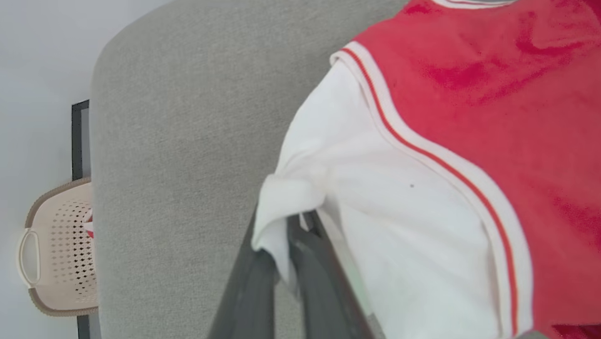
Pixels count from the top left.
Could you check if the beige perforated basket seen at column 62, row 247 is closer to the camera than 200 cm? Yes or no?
yes
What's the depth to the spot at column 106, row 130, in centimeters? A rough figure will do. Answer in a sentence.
In camera coordinates, the spot at column 106, row 130 has a depth of 34 cm.
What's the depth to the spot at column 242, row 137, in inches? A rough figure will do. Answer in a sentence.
The spot at column 242, row 137 is at a depth of 12 in.
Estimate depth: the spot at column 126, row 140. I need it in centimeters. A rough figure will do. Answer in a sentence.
The camera is separated from the spot at column 126, row 140 by 33 cm.
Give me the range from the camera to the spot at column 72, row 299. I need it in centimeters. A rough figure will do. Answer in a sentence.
From the viewpoint of this photo, the spot at column 72, row 299 is 63 cm away.
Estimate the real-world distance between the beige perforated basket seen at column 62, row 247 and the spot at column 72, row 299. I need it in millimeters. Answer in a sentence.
distance from the beige perforated basket seen at column 62, row 247 to the spot at column 72, row 299 is roughly 117 mm
